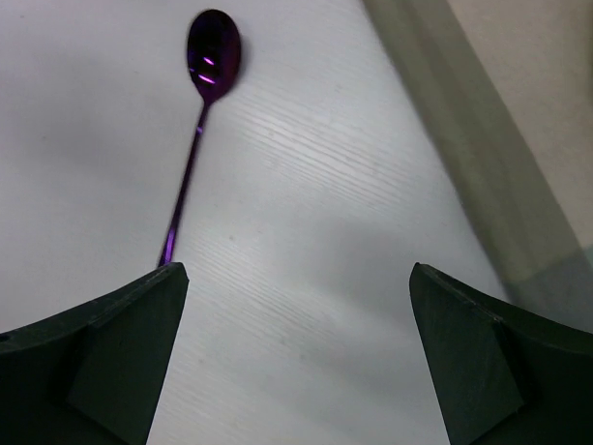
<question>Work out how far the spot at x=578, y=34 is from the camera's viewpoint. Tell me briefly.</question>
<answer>Close to 21.7 centimetres.</answer>
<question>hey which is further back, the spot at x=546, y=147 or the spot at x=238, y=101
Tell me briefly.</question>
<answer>The spot at x=238, y=101.</answer>
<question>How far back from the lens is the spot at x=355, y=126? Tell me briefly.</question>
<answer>That's 24.2 centimetres.</answer>
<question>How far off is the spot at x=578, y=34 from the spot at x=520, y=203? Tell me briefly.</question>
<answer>Close to 10.3 centimetres.</answer>
